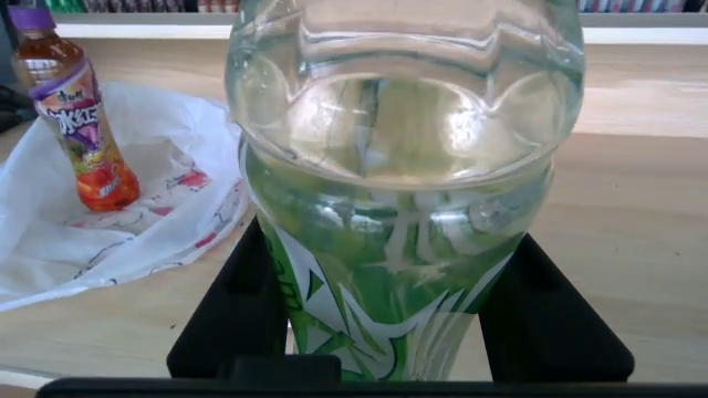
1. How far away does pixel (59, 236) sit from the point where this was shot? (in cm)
39.9 cm.
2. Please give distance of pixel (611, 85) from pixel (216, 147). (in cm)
60.5 cm.
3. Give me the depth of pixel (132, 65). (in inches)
26.8 in.
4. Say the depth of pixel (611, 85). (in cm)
55.7 cm.
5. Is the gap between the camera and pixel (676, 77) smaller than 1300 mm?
Yes.
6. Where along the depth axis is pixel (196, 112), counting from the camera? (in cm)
54.0 cm.
